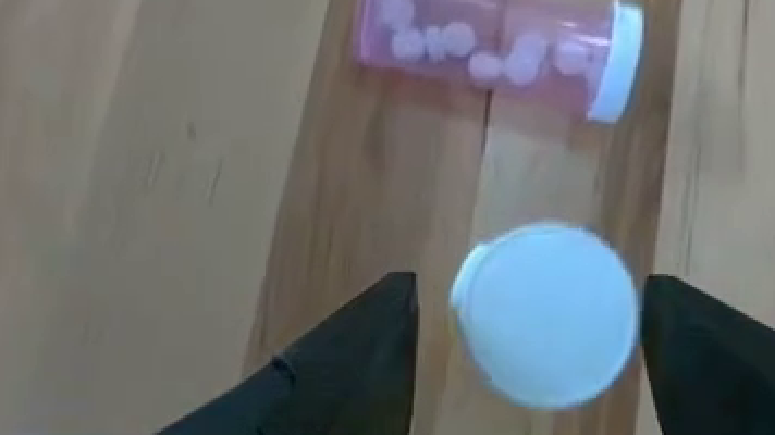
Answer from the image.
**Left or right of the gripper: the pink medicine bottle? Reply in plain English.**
That's left.

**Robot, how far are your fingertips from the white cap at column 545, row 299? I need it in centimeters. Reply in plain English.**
roughly 0.8 cm

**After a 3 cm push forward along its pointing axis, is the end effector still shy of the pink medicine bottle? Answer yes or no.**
yes

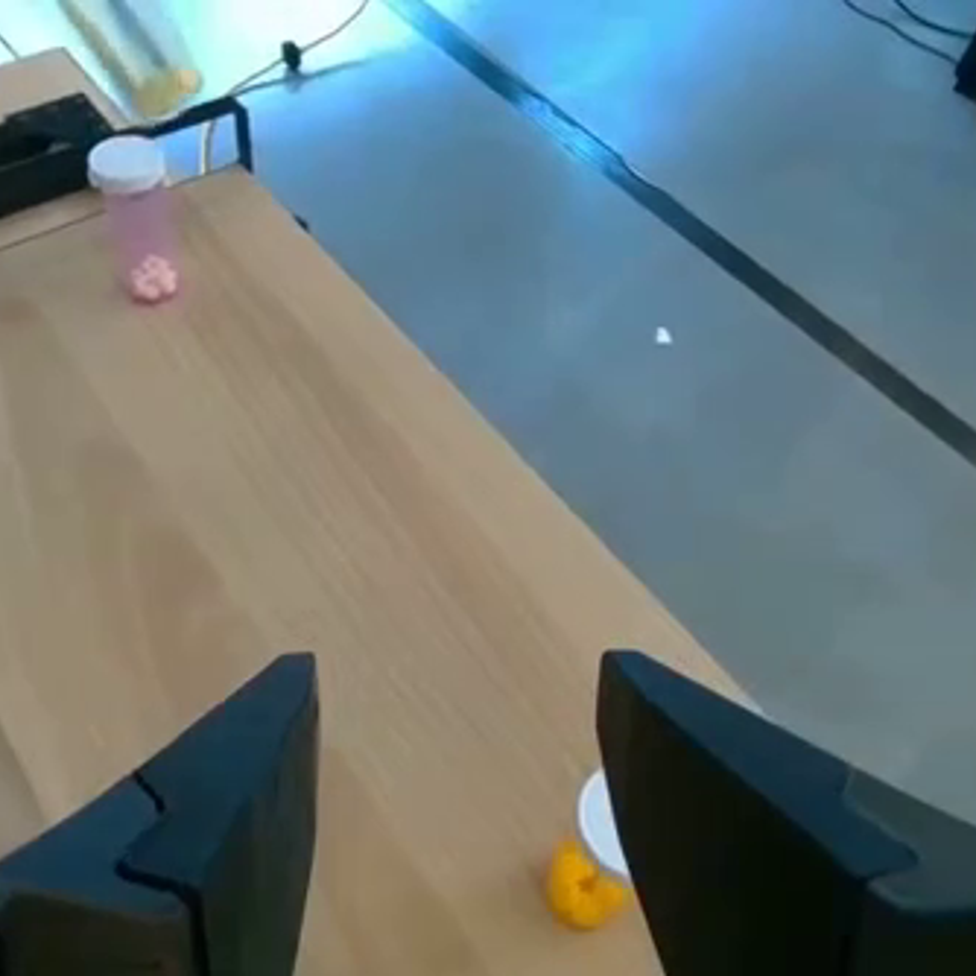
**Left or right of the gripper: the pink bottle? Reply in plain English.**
That's left.

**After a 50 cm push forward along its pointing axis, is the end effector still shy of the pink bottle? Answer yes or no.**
no

